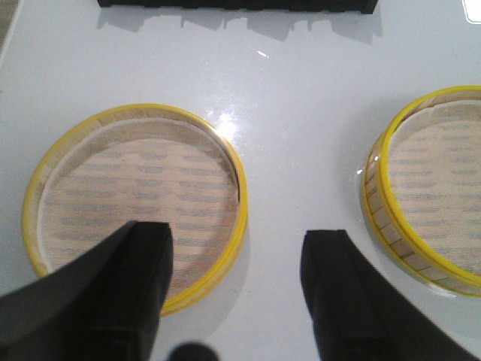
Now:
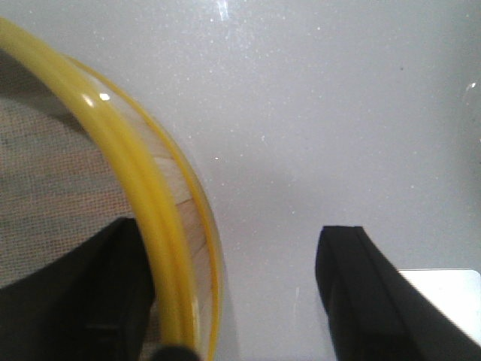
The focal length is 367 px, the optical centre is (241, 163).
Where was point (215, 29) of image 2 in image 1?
[253, 132]
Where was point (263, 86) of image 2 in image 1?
[268, 152]
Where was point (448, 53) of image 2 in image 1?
[333, 148]
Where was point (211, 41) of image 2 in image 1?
[251, 136]
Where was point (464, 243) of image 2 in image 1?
[337, 211]
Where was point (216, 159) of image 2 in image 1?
[250, 174]
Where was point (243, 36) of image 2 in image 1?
[263, 135]
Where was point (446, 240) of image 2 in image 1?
[330, 209]
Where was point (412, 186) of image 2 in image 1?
[319, 190]
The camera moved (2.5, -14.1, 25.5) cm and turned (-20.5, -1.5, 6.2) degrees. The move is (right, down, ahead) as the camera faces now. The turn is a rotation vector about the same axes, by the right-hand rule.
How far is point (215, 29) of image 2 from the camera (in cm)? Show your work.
Match in image 1: (253, 132)
Lens distortion: small
With the camera's turn undone = (253, 132) rotated by (20.5, 1.5, -6.2) degrees = (253, -12)
Parallax in y = -12 − 29 = -41 px
Pixels from centre = -12 − 163 = -175 px
Depth = (focal length × move down − pixels from centre × move ahead) / parallax = (367 × (-14.1) − (-175) × 25.5) / (-41) = (-5174.7 − (-4462.5)) / (-41) = -712.2 / (-41) = 17.4 cm
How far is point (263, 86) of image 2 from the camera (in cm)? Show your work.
Match in image 1: (268, 152)
Lens distortion: small
With the camera's turn undone = (268, 152) rotated by (20.5, 1.5, -6.2) degrees = (271, 9)
Parallax in y = 9 − 86 = -77 px
Pixels from centre = 9 − 163 = -154 px
Depth = (focal length × move down − pixels from centre × move ahead) / parallax = (367 × (-14.1) − (-154) × 25.5) / (-77) = (-5174.7 − (-3927)) / (-77) = -1247.7 / (-77) = 16.2 cm
